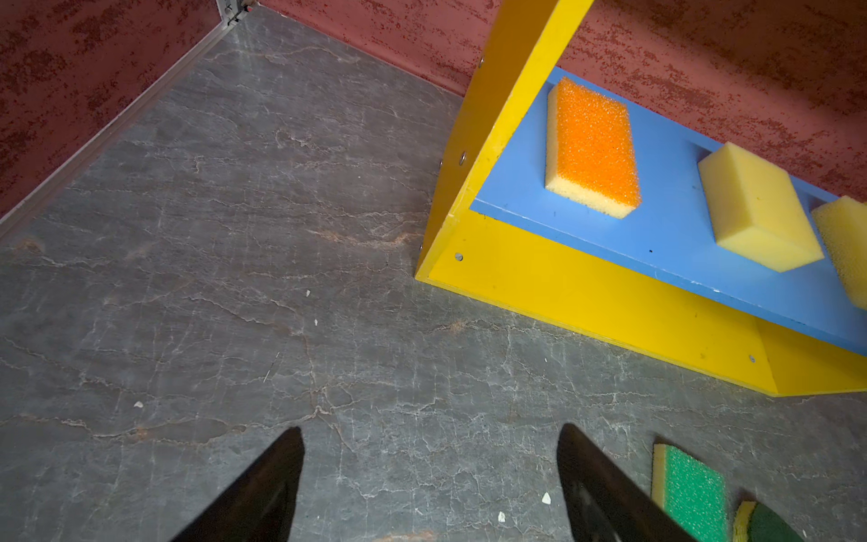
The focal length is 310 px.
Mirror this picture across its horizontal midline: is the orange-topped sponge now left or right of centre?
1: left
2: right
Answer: 2: right
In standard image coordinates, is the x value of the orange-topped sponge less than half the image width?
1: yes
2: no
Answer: 2: no
